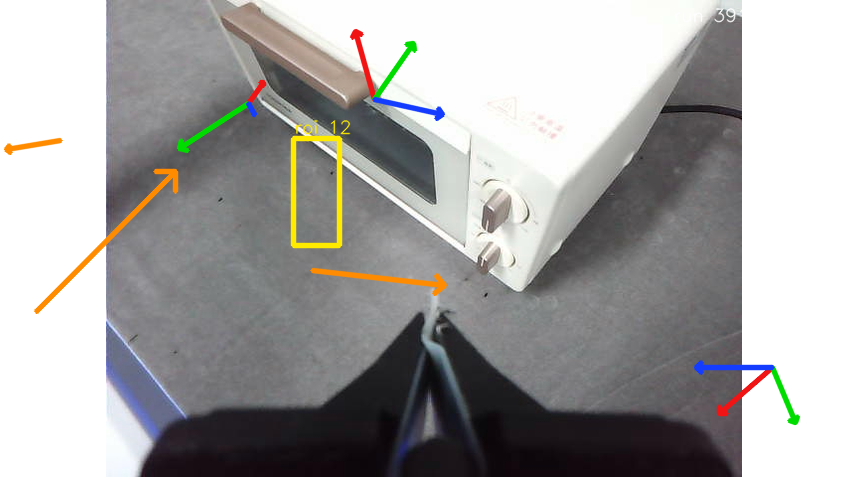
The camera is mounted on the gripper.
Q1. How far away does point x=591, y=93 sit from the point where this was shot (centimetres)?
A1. approximately 27.1 cm

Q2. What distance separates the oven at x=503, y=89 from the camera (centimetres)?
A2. approximately 27.4 cm

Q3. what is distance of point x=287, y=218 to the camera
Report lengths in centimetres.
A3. approximately 47.2 cm

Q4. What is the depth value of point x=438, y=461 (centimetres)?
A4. approximately 8.1 cm

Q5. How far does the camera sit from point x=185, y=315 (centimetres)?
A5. approximately 42.5 cm

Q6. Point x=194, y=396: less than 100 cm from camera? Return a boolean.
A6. true

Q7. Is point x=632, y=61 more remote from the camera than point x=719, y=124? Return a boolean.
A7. false

